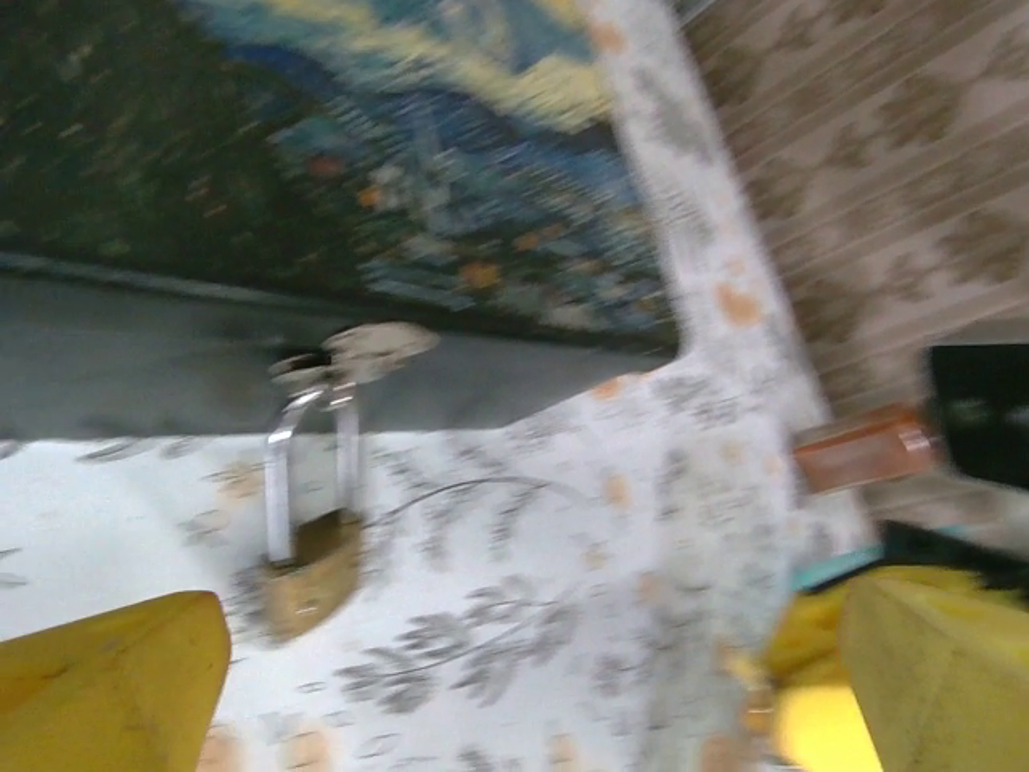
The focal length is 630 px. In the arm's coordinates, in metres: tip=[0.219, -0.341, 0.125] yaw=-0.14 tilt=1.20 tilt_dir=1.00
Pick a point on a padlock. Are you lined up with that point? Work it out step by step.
Padlock: pixel (312, 571)
Spot straight below the gripper: (226, 679)
Error right in the picture ≈ 0.005 m
Error up in the picture ≈ 0.023 m
Picture right, in the arm's axes = (cos(yaw), sin(yaw)) = (cos(-0.14), sin(-0.14)) = (0.990, -0.140)
Picture up, in the arm's axes = (-sin(yaw), cos(yaw)) = (0.140, 0.990)
Move = error right × picture right + error up × picture up = 0.005 × (0.990, -0.140) + 0.023 × (0.140, 0.990) = (0.008, 0.022) m
Goal = tip + move = (0.219, -0.341) + (0.008, 0.022) = (0.227, -0.319) m
Distance to move = √(0.008² + 0.022²) = 0.023 m
Lined up (within 0.02 m)? 0.023 ≥ 0.02, so no
